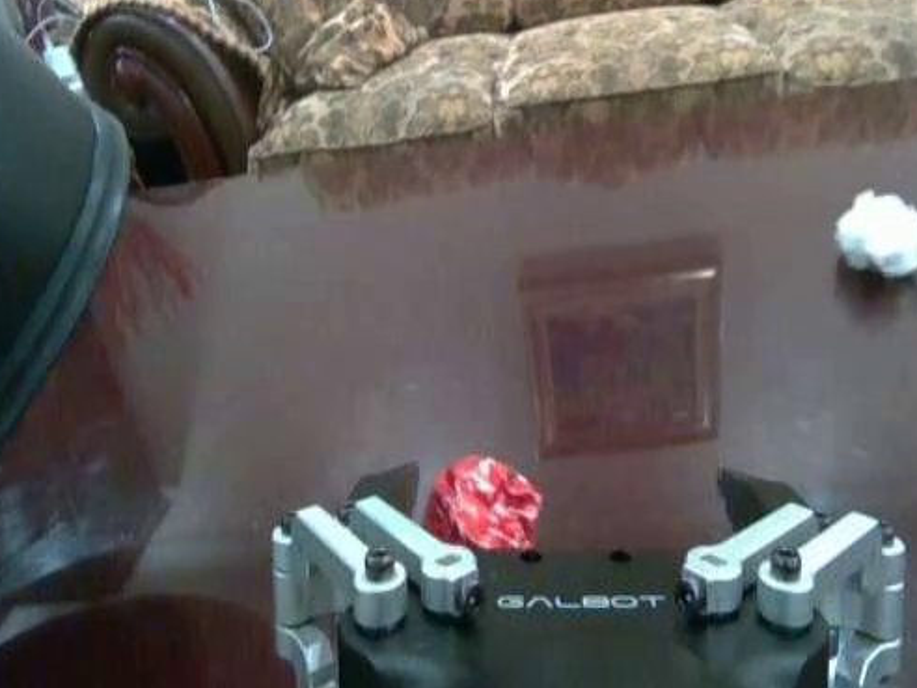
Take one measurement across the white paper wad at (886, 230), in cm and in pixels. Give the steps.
Real size ≈ 5.9 cm
Edge pixels: (877, 272), (895, 194)
Size in the image = √((895 - 877)² + (272 - 194)²) = 80 px
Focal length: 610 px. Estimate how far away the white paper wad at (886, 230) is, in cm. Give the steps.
Distance from the camera = focal length × real size / size in the image = 610 × 5.9 / 80 = 45.0 cm
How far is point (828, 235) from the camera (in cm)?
52.2
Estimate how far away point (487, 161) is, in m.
0.77
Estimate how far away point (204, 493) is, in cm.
39.0
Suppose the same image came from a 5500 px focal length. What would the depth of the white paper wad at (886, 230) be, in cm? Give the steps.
Distance from the camera = focal length × real size / size in the image = 5500 × 5.9 / 80 = 405.6 cm
